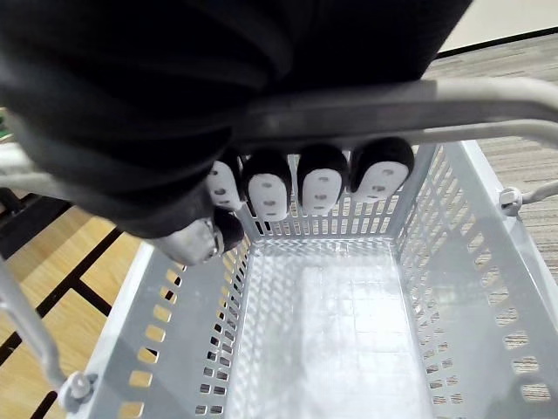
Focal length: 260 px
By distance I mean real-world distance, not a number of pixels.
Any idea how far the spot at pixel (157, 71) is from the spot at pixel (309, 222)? 35.7 cm
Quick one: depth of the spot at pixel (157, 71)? 4.5 cm
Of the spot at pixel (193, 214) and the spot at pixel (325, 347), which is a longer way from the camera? the spot at pixel (325, 347)
